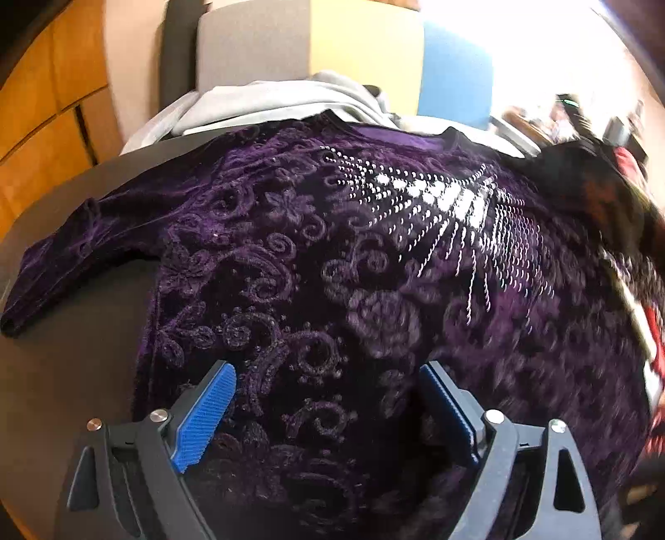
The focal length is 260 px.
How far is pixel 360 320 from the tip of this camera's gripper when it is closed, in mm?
24

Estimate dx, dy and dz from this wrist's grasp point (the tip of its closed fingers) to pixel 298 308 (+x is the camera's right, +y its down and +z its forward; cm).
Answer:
(-1.6, -2.4, 0.5)

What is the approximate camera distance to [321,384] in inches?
4.43

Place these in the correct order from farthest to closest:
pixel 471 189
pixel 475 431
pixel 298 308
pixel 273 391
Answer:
1. pixel 471 189
2. pixel 298 308
3. pixel 273 391
4. pixel 475 431

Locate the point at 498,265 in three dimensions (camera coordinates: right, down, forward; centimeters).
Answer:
(13.0, -1.7, 16.5)

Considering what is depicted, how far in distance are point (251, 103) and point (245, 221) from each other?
0.559m

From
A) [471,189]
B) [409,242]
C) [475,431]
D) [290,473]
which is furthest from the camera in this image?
[471,189]

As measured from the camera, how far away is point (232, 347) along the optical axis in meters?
0.119

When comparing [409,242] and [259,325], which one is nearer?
[259,325]

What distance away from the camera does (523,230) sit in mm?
195

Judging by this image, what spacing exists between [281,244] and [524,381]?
0.580 ft

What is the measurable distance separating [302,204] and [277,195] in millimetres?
24

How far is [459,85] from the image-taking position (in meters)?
0.639

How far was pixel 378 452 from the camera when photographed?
0.310 ft

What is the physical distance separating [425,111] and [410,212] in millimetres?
837

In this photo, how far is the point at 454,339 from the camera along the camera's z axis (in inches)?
5.07

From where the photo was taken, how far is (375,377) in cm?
11.6

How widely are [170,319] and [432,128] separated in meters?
0.809

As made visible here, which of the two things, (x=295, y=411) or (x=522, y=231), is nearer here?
(x=295, y=411)

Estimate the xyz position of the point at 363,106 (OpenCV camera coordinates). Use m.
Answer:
(0.092, -0.488, 0.557)

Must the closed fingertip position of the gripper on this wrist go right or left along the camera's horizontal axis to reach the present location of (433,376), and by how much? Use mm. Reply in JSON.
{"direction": "right", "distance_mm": 44}

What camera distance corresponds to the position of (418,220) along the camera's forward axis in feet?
0.609

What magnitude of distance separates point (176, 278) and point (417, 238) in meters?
0.165

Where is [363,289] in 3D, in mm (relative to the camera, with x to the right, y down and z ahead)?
(19, 1, 145)

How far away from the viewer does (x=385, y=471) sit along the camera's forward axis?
0.293ft

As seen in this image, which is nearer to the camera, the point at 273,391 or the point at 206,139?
the point at 273,391

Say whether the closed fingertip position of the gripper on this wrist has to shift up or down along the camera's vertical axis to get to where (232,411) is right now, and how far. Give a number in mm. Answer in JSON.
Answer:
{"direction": "down", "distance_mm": 22}
